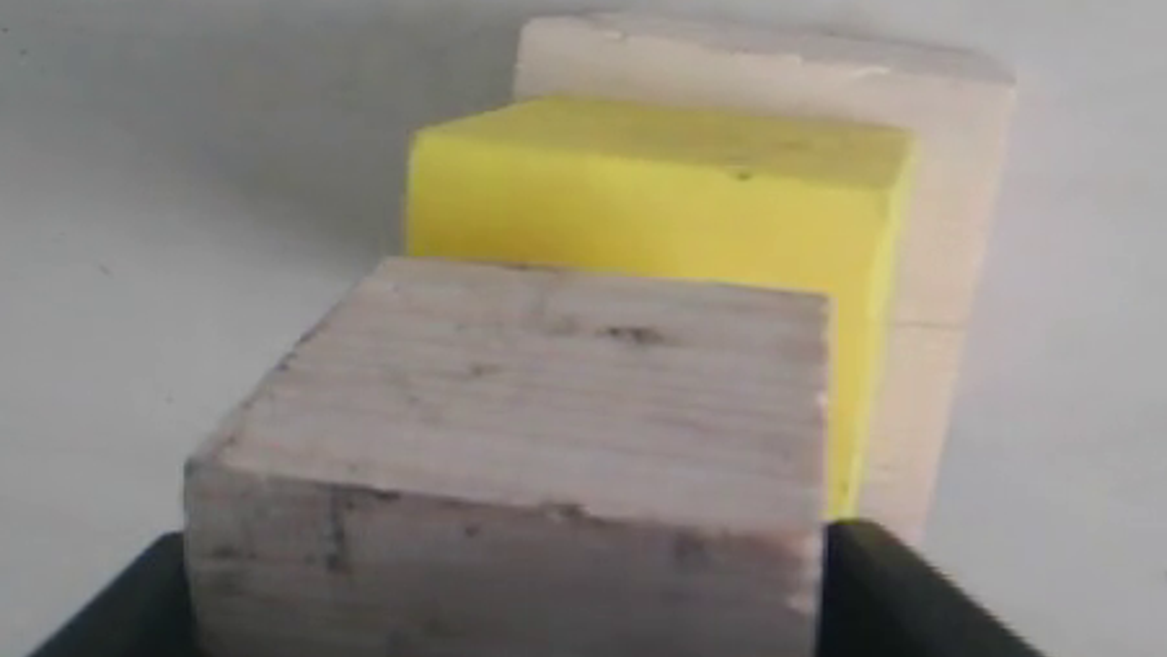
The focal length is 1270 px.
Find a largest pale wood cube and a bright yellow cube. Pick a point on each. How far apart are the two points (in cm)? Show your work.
Largest pale wood cube: at (503, 536), depth: about 8.9 cm
Bright yellow cube: at (549, 182), depth: about 15.9 cm
Gap across the image: about 3.0 cm
Depth gap = 15.9 - 8.9 = 7.0 cm
Straight-line distance = sqrt(gap across the image^2 + depth gap^2) = sqrt(3.0^2 + 7.0^2) = 7.6 cm
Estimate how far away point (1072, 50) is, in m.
0.261
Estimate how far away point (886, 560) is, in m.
0.103
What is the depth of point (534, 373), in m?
0.111
